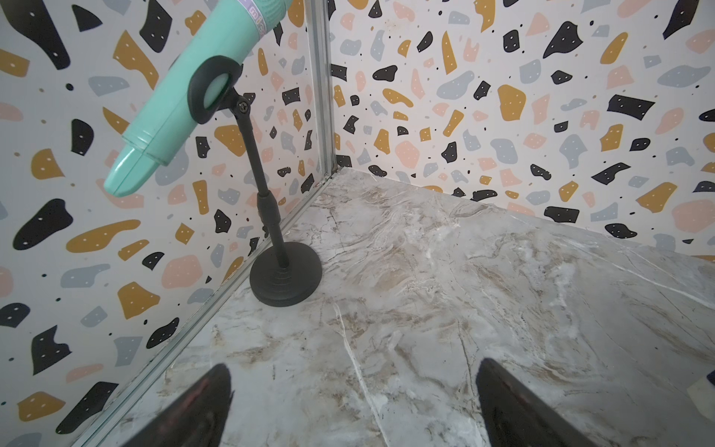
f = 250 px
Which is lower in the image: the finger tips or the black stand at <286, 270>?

The finger tips.

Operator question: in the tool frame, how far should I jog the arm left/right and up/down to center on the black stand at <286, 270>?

10.4 centimeters to the left, 14.0 centimeters down.

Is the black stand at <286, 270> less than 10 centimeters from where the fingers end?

No.

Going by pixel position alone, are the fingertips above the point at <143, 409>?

Yes.

